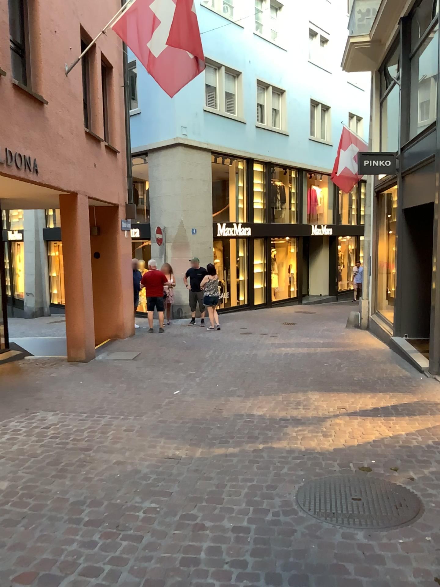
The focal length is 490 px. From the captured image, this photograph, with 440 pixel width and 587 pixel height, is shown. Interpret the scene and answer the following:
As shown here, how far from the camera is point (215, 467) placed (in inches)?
133

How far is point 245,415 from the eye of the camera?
4.64m

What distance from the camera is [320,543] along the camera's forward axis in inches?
93.7

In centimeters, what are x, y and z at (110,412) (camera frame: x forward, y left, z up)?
(466, 104, -120)

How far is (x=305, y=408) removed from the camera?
15.8ft

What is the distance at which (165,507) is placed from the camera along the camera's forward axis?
2.78 m

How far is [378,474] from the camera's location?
126 inches

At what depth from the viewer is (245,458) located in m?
3.54

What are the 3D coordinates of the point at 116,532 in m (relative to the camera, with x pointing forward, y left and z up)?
(2.50, 0.52, -1.25)

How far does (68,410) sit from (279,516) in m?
2.68

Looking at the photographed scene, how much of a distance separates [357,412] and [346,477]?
150 cm

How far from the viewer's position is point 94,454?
11.7 feet

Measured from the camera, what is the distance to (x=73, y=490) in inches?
116

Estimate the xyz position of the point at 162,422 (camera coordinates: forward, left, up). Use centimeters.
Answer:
(443, 51, -122)

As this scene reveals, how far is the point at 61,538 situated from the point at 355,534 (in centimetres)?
146
